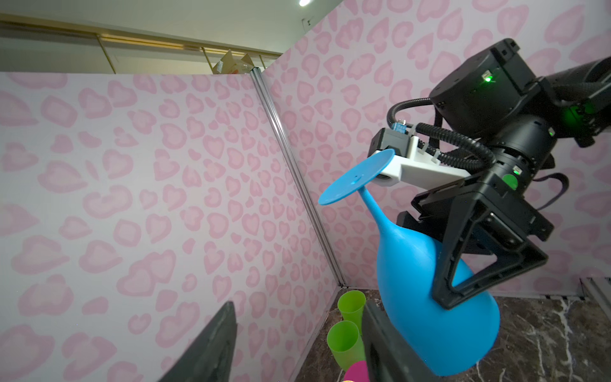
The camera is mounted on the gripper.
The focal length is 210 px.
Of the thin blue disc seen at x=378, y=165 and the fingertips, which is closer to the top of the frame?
the thin blue disc seen at x=378, y=165

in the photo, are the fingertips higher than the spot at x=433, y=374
yes

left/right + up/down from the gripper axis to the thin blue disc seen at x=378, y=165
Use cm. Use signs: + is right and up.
+7.1, +2.6

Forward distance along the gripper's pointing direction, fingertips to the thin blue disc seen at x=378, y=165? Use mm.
107

